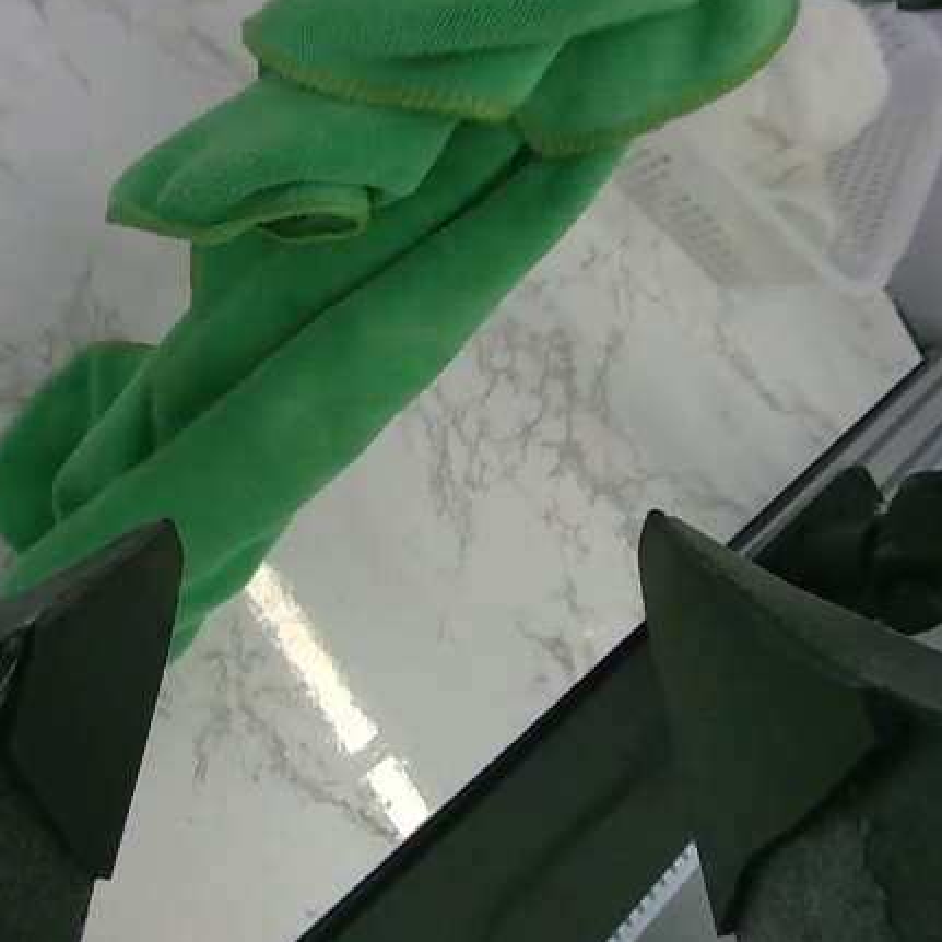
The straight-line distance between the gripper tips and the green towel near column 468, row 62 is 115 millimetres.
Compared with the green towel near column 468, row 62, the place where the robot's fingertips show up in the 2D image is lower.
